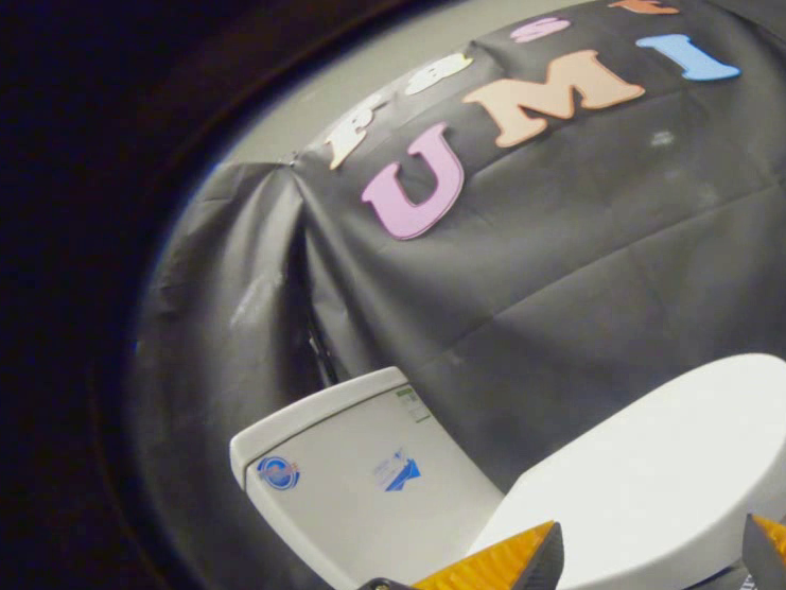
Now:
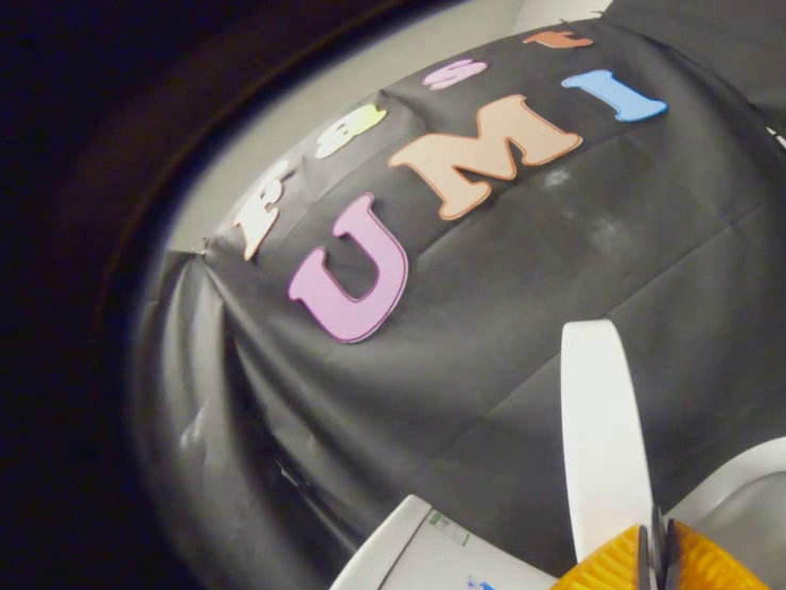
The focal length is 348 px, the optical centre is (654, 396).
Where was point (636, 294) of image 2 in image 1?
[663, 231]
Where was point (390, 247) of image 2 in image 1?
[452, 166]
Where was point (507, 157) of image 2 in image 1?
[568, 100]
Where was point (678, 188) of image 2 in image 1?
[737, 141]
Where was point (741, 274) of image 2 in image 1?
[782, 234]
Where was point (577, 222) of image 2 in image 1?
[622, 160]
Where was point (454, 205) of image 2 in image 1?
[510, 135]
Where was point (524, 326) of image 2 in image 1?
[550, 243]
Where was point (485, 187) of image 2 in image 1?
[542, 123]
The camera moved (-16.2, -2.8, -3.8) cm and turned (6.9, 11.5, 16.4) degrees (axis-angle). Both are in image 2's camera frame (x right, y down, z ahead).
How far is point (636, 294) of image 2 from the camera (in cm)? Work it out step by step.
Match in image 1: (663, 231)
Lens distortion: too large to triangulate
Depth ~ 66.0 cm
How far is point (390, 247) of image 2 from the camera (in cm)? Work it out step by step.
Match in image 1: (452, 166)
Lens distortion: too large to triangulate
Depth ~ 51.2 cm
